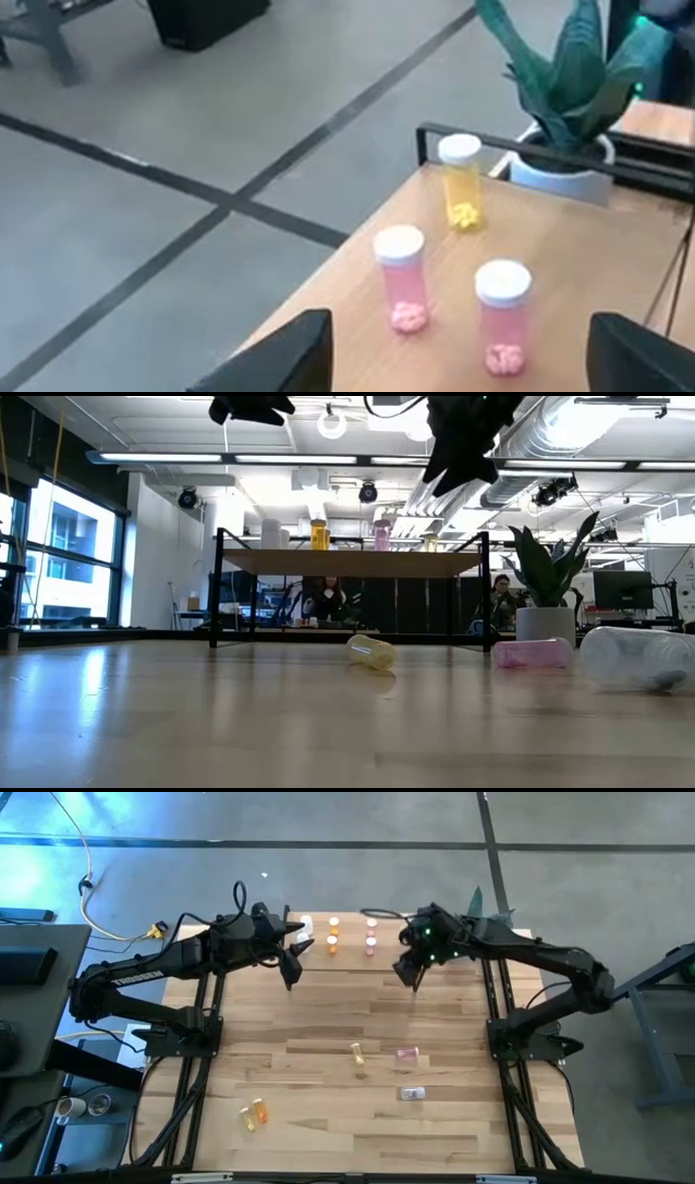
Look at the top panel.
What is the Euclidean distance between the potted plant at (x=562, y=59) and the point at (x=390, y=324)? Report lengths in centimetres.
29.8

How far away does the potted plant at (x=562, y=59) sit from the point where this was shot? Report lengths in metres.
0.554

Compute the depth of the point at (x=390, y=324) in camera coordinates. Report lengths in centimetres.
38.5

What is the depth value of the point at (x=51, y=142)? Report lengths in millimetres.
2890

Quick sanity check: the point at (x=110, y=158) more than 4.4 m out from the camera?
no

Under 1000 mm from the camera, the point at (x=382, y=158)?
no

